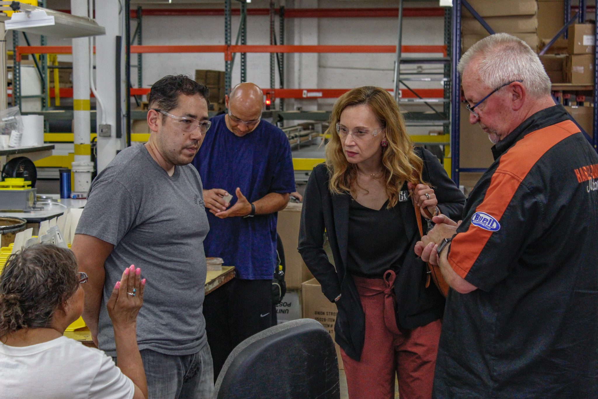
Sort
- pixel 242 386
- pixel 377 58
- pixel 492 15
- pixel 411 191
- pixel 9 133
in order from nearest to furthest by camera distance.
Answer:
1. pixel 242 386
2. pixel 411 191
3. pixel 9 133
4. pixel 492 15
5. pixel 377 58

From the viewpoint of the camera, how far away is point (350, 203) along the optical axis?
2068 mm

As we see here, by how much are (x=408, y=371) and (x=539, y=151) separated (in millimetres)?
972

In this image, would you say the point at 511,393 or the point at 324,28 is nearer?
the point at 511,393

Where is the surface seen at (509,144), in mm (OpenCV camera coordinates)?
(544, -141, 1477)

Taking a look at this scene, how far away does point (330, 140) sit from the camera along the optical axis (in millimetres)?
2174

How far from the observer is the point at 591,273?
4.61 feet

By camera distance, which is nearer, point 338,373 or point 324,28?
point 338,373

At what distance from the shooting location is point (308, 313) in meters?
4.09

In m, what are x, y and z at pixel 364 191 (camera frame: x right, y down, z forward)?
(0.24, -0.03, 2.10)

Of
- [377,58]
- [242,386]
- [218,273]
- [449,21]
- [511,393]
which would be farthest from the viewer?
[377,58]

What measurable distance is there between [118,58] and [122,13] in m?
0.37

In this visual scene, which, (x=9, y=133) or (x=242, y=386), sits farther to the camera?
(x=9, y=133)

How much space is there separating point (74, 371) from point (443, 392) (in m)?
0.97

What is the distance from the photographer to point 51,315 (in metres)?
1.32

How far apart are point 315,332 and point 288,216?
3.18m

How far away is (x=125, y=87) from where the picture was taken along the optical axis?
5055 mm

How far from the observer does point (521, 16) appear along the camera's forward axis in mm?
5117

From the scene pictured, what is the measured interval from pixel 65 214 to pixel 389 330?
166 centimetres

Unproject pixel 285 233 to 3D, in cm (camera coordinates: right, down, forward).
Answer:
(-10, 27, 453)

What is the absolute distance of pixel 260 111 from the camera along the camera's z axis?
2.81m

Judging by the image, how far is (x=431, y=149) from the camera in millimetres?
8133

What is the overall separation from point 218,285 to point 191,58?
1039 centimetres
